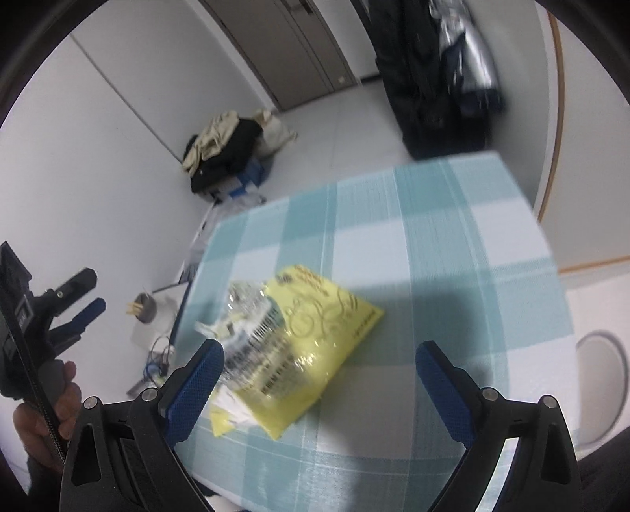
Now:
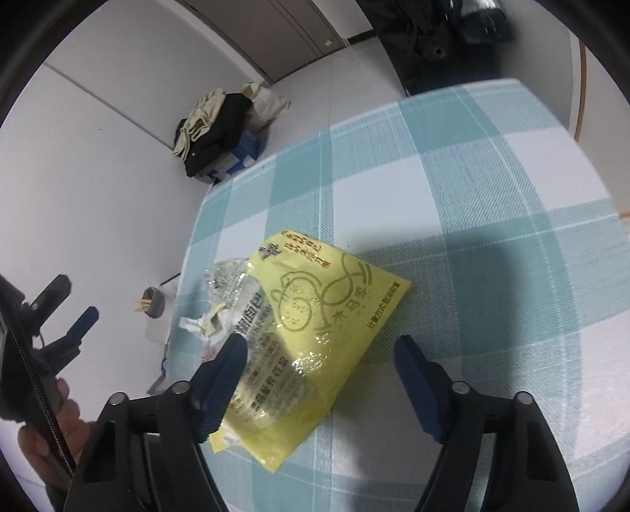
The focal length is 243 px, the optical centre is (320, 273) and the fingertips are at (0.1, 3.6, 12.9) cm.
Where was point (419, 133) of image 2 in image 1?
[405, 199]
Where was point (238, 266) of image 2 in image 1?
[254, 286]
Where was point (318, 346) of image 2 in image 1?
[316, 349]
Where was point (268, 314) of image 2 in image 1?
[281, 324]
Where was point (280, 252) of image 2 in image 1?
[293, 281]
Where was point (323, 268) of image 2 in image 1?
[324, 296]
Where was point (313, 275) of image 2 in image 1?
[316, 299]
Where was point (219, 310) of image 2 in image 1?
[235, 318]
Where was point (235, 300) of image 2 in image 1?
[251, 312]
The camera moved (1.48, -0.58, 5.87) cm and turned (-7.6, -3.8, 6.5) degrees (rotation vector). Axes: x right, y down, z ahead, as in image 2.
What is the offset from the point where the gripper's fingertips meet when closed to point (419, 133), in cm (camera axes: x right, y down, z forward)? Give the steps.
Match in image 1: (405, 199)
Lens distortion: too large to triangulate
Depth ≈ 16.0 cm
Right of the camera ≈ 7.9 cm
Down from the camera ≈ -11.2 cm
From the fingertips = (right, down, depth) - fingertips = (7.9, -11.2, 16.0) - (0.1, 3.6, 12.9) = (7.8, -14.8, 3.1) cm
Between the fingers? no
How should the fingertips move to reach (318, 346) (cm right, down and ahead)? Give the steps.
Match in image 1: (316, 349)
Lens distortion: small
With the camera's turn undone = (316, 349) rotated by (7.6, 3.8, -6.5) degrees = (339, 314)
Disparity in y = 314 - 346 = -32 px
Pixels from centre = 314 - 273 = 41 px
Depth = (focal length · move down - pixels from centre · move ahead) / disparity = (243 · (-0.58) - 41 · 5.87) / (-32) = (-140.94 - 240.67) / (-32) = -381.61 / (-32) = 11.9 cm
Right of the camera = (x - centre x) · depth / focal length = (318 - 320) · 11.9 / 243 = -0.1 cm
Down from the camera = (y - centre y) · depth / focal length = (346 - 273) · 11.9 / 243 = 3.6 cm
From the fingertips = (right, down, depth) - fingertips = (-0.1, 3.6, 11.9) - (0.1, 3.6, 12.9) = (-0.2, 0.0, -1.0) cm
Between the fingers? yes
